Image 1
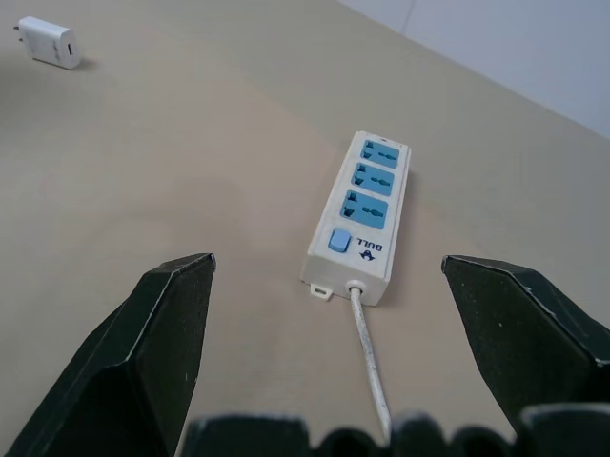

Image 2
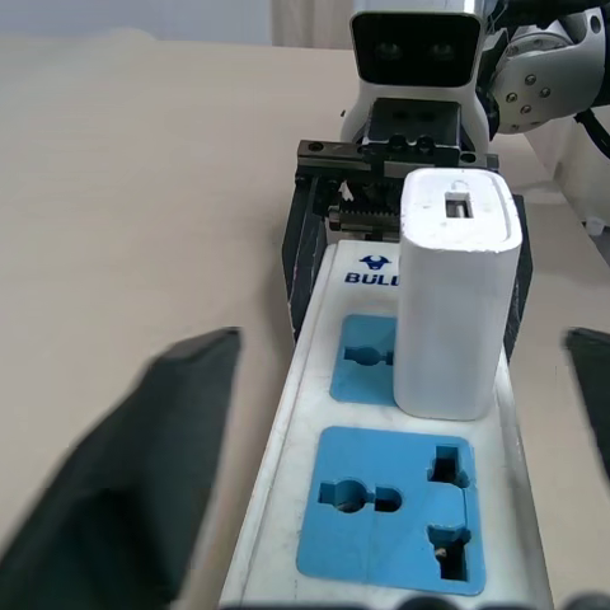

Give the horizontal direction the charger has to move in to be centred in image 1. right
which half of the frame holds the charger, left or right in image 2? right
